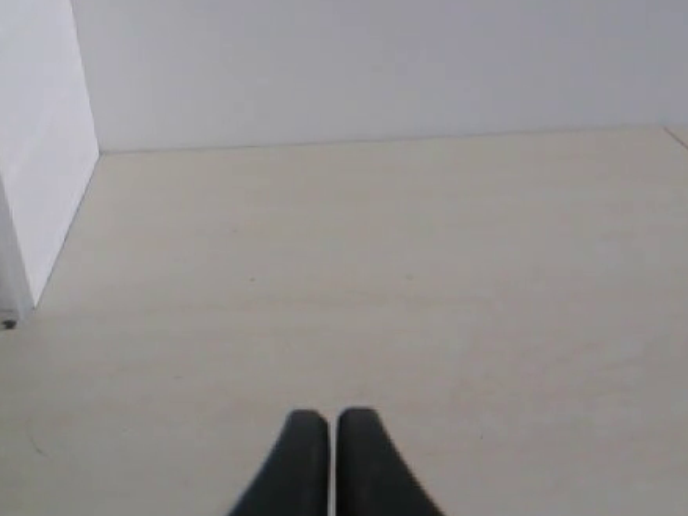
What's the z-distance of the surface at (652, 79) from the camera? Tell me briefly.

Approximately 26.9 inches.

What's the z-distance of the surface at (579, 234) from the camera? Tell me briefly.

Approximately 21.8 inches.

What's the z-distance of the surface at (555, 334) from the camera? Tell me briefly.

Approximately 17.8 inches.

What's the z-distance of the surface at (259, 499) from the camera? Tell me briefly.

Approximately 3.5 inches.

What's the z-distance of the surface at (339, 258) from the camera? Tell me briefly.

Approximately 20.7 inches.

